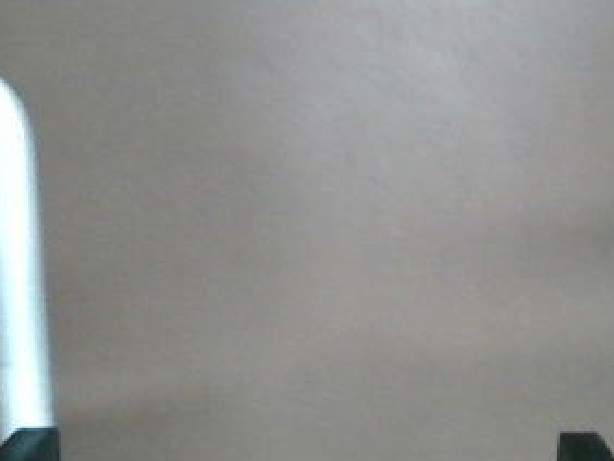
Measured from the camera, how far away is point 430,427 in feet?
1.182

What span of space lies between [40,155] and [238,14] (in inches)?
3.68

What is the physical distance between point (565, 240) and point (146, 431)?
0.191 m

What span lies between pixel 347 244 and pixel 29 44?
0.146 m

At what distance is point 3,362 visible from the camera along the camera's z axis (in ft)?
1.087

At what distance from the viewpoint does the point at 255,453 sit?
0.350 m

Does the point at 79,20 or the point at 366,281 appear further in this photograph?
the point at 366,281

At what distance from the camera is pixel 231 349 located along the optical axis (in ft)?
1.129

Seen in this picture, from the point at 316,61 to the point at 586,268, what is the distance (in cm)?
14.8

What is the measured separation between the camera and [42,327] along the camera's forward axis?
0.332 metres

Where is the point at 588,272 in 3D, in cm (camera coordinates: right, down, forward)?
(12.4, 1.8, 36.5)

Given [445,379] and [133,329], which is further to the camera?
[445,379]

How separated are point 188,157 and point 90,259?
0.054 m

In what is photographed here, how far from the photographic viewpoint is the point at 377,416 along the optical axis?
35.6 centimetres

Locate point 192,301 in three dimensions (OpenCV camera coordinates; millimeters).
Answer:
(-45, 27, 340)

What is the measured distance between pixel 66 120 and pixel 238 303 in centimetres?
9.7

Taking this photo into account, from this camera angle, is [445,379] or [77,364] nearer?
[77,364]

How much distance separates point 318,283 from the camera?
0.347m

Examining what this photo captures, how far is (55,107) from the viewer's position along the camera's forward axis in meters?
0.325

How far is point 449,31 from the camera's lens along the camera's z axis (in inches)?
13.60

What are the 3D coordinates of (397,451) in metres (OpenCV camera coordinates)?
(0.038, 0.092, 0.359)
